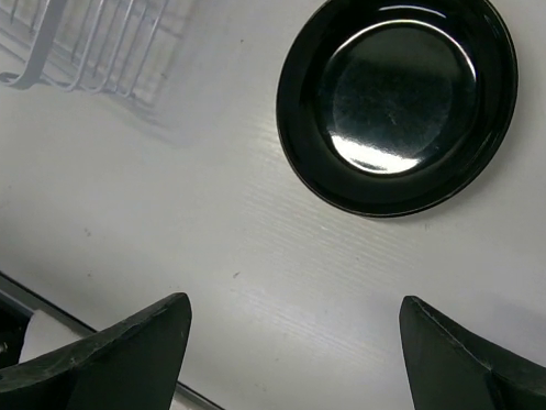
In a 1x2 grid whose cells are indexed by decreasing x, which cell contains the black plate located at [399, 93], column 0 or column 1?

Column 0.

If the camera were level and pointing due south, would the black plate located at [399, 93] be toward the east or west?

West.

